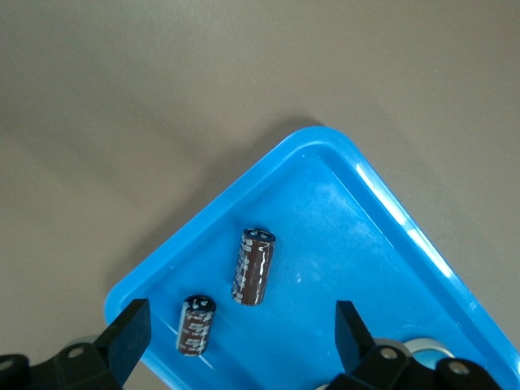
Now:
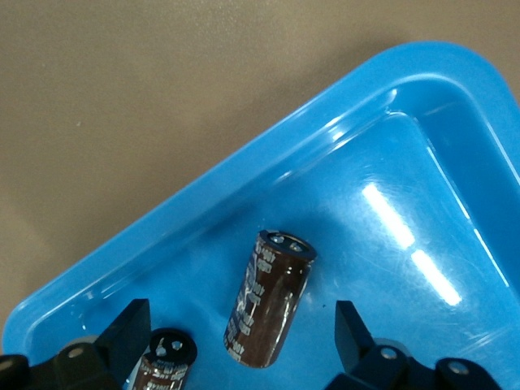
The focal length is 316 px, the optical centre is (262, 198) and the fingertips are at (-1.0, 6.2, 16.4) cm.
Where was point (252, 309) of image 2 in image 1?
[244, 272]
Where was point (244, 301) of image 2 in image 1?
[239, 269]
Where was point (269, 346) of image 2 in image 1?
[257, 292]
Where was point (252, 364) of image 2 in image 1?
[249, 304]
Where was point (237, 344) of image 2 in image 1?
[238, 293]
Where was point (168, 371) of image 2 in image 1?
[202, 315]
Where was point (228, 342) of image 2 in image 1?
[233, 294]
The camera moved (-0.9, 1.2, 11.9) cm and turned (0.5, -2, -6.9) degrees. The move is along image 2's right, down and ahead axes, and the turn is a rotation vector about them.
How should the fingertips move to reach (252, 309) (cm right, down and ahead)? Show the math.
In image 1: (244, 272)
Lens distortion: small
Without the rotation = (244, 272) rotated by (-0.5, 2, 6.9) degrees = (246, 273)
Shift in y = 273 - 309 = -36 px
Pixels from centre = 273 - 198 = 75 px
Depth = (focal length × move down - pixels from centre × move ahead) / shift = (316 × 1.2 - 75 × 11.9) / (-36) = (379.2 - 892.5) / (-36) = -513.3 / (-36) = 14.3 cm
Right of the camera = (x - centre x) × depth / focal length = (252 - 262) × 14.3 / 316 = -0.5 cm
Down from the camera = (y - centre y) × depth / focal length = (309 - 198) × 14.3 / 316 = 5.0 cm
Offset = (right, down, depth) - fingertips = (-0.5, 5.0, 14.3) - (-1.0, 6.2, 16.4) = (0.5, -1.2, -2.1) cm
Between the fingers? maybe
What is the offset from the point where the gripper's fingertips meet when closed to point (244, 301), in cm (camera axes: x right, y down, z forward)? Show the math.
In image 1: (239, 269)
Lens distortion: small
Without the rotation = (239, 269) rotated by (-0.5, 2, 6.9) degrees = (241, 269)
Shift in y = 269 - 301 = -32 px
Pixels from centre = 269 - 198 = 71 px
Depth = (focal length × move down - pixels from centre × move ahead) / shift = (316 × 1.2 - 71 × 11.9) / (-32) = (379.2 - 844.9) / (-32) = -465.7 / (-32) = 14.6 cm
Right of the camera = (x - centre x) × depth / focal length = (244 - 262) × 14.6 / 316 = -0.8 cm
Down from the camera = (y - centre y) × depth / focal length = (301 - 198) × 14.6 / 316 = 4.8 cm
Offset = (right, down, depth) - fingertips = (-0.8, 4.8, 14.6) - (-1.0, 6.2, 16.4) = (0.2, -1.4, -1.8) cm
Between the fingers? maybe
